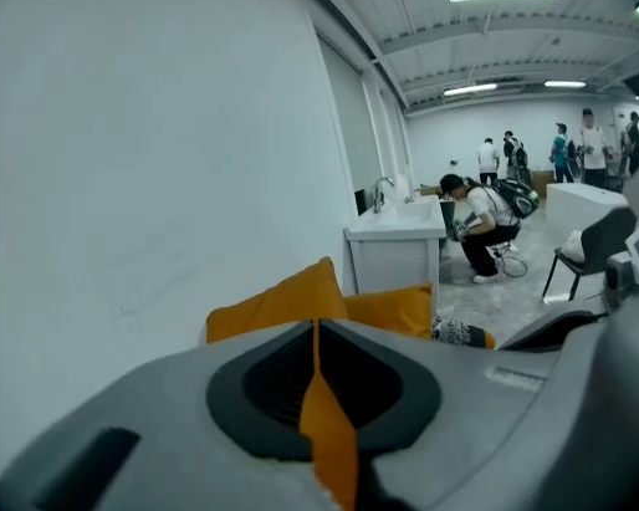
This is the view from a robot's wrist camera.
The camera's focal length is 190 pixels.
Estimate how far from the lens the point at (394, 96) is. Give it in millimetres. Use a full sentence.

The distance between the lens and the point at (394, 96) is 3002 mm.

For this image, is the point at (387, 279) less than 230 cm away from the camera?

Yes

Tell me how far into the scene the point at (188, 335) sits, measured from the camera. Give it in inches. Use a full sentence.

The point at (188, 335) lies at roughly 16.0 in from the camera.

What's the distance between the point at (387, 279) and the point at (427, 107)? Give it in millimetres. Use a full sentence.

The distance of the point at (387, 279) from the point at (427, 107) is about 5120 mm.

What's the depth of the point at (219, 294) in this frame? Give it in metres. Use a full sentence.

From where the picture was taken, the point at (219, 294) is about 0.481 m away.

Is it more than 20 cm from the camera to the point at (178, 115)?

Yes

